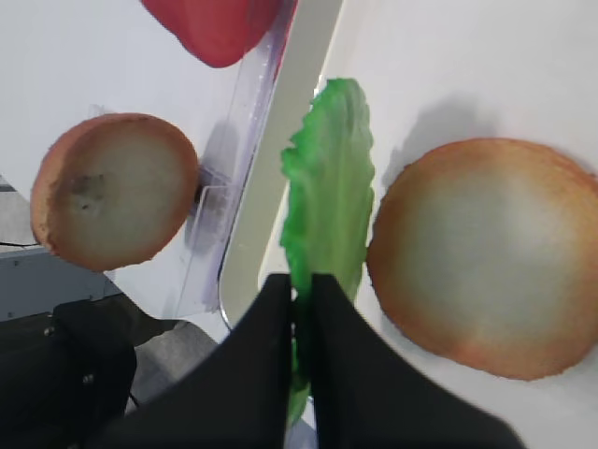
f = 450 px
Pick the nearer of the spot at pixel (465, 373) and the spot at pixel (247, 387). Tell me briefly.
Pretty sure it's the spot at pixel (247, 387).

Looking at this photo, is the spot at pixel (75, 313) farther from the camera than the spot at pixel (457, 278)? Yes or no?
Yes

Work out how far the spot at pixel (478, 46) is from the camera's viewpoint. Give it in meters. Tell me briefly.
The camera is 0.197 meters from the spot at pixel (478, 46).

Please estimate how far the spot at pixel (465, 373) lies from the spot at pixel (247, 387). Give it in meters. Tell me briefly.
My estimate is 0.170 meters.

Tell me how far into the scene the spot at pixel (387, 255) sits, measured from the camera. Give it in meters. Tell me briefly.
Its depth is about 0.205 meters.

